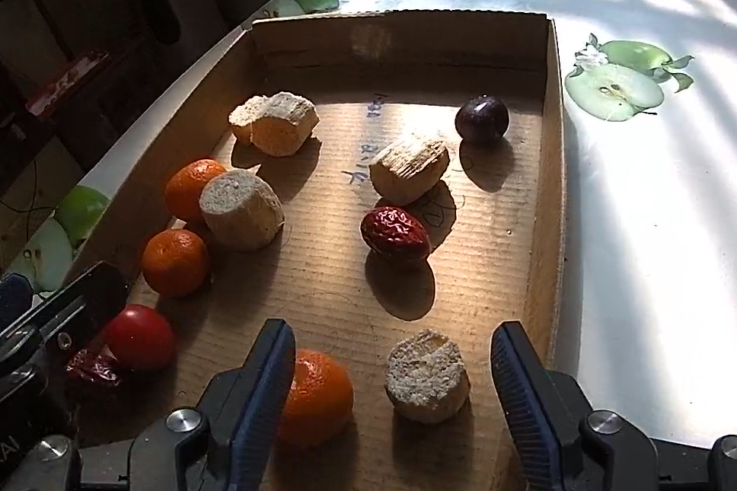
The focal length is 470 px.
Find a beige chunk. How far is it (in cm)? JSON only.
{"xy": [426, 374], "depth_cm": 14.2}
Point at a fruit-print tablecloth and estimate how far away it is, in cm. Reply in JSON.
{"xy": [703, 156], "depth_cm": 20.1}
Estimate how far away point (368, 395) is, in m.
0.16
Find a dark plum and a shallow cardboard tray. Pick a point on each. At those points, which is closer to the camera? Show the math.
Dark plum: pixel (482, 118), depth ≈ 21.7 cm
Shallow cardboard tray: pixel (554, 171), depth ≈ 17.8 cm
Compare the depths: 17.8 < 21.7
Closer to the camera: shallow cardboard tray
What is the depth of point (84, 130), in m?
1.35
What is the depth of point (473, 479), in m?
0.14
